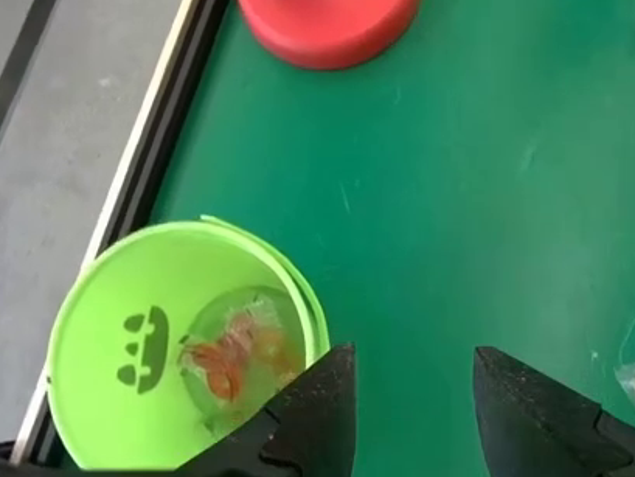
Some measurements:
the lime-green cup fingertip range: 0.26 m
